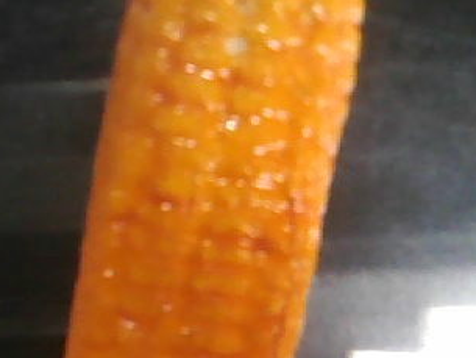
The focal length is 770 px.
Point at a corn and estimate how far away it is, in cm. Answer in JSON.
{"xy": [241, 38], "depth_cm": 10.2}
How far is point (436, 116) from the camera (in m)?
0.140
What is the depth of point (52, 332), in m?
0.149
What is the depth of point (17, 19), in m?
0.138
